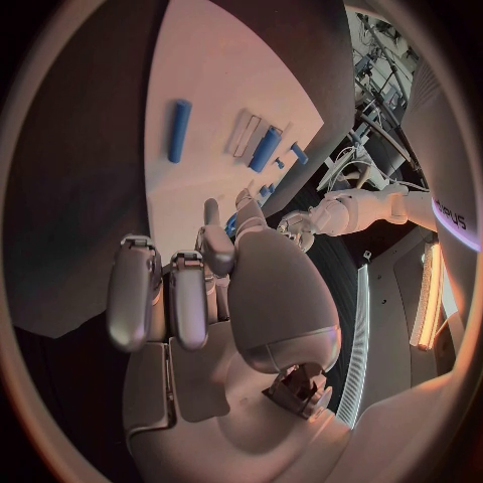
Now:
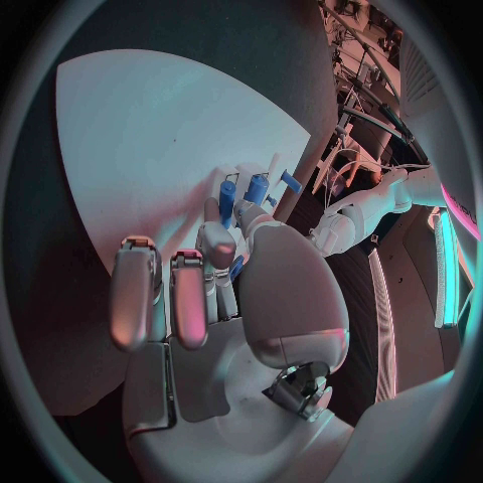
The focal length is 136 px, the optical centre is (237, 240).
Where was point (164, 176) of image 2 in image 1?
[212, 93]
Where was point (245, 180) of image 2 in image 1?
[264, 127]
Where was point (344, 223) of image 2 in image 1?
[340, 209]
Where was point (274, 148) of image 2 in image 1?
[290, 116]
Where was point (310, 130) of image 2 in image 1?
[324, 118]
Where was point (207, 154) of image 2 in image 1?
[243, 94]
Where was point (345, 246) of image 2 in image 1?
[337, 229]
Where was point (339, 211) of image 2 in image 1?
[338, 199]
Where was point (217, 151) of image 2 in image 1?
[249, 95]
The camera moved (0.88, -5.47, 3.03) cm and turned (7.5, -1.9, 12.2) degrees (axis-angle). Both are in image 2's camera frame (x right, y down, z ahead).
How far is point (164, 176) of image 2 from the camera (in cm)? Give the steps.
Same point in image 1: (212, 93)
Lens distortion: too large to triangulate
Depth by eye: about 8.3 cm
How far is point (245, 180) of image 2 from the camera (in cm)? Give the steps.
Same point in image 1: (264, 127)
Lens distortion: too large to triangulate
Depth by eye: about 13.8 cm
